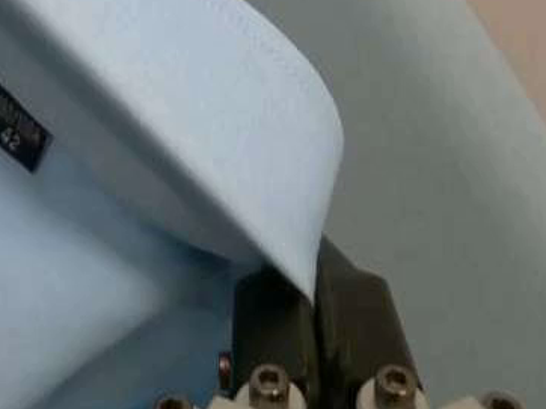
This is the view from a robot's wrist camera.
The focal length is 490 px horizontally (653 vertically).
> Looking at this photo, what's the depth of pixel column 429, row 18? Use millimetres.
362 mm
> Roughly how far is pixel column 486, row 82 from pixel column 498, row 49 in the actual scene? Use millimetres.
23 mm
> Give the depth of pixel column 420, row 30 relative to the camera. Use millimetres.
366 mm
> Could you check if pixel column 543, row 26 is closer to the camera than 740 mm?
Yes
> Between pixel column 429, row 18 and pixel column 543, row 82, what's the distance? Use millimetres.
91 mm
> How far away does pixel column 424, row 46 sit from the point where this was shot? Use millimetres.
368 mm
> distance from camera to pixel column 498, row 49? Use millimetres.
367 mm
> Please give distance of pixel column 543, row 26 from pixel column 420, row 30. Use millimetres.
86 mm
